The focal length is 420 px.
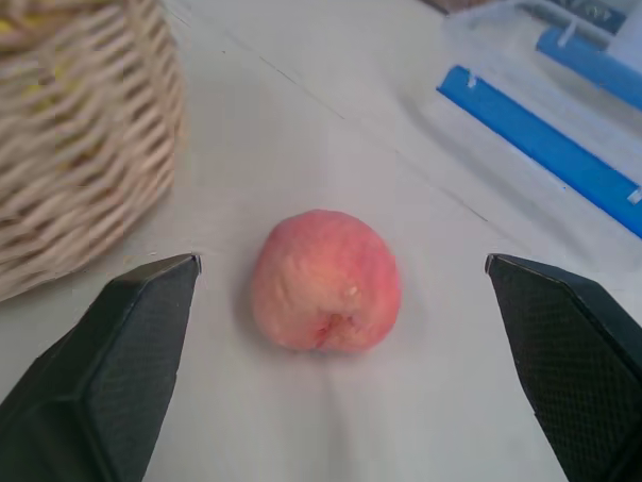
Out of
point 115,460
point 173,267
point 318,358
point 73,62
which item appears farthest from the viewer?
point 318,358

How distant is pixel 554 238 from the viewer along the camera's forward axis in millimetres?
275

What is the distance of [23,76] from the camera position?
11.4cm

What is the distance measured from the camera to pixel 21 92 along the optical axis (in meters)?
0.12

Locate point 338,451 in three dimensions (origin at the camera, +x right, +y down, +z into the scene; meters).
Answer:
(0.007, 0.085, 0.168)

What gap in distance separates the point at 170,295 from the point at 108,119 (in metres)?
0.09

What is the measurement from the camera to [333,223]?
180 mm

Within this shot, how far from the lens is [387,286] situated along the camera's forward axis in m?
0.17

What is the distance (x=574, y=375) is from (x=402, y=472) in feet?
0.40

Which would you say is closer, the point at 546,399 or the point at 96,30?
the point at 546,399

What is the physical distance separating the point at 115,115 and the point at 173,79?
0.04 metres

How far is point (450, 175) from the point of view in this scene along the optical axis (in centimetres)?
29.2

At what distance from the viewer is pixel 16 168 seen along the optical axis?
4.89 inches

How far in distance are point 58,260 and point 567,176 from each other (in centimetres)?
27.9

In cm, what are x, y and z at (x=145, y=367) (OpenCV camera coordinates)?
(-2.9, 2.1, 7.0)

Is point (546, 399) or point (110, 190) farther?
point (110, 190)

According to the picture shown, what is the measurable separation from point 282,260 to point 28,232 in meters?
0.09

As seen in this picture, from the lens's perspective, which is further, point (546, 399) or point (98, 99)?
point (98, 99)

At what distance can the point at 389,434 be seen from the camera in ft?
0.58

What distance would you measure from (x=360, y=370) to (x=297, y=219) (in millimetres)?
74

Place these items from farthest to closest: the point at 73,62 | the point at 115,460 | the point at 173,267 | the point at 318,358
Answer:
1. the point at 318,358
2. the point at 73,62
3. the point at 173,267
4. the point at 115,460

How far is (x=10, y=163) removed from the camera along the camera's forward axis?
0.12 meters

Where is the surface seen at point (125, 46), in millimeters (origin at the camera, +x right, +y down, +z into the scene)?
(-68, -68, 145)
